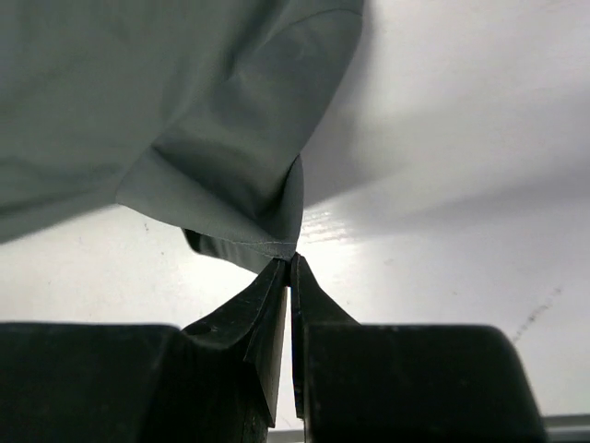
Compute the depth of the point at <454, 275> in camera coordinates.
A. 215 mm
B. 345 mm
A. 215 mm
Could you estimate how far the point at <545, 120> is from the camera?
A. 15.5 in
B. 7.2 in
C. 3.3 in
B. 7.2 in
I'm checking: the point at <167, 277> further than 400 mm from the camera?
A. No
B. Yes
A. No
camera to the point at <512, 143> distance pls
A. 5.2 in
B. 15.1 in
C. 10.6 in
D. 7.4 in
D. 7.4 in
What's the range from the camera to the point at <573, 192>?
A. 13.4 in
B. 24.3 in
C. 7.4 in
C. 7.4 in
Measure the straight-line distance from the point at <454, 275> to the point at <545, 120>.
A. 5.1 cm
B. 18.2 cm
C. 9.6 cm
C. 9.6 cm
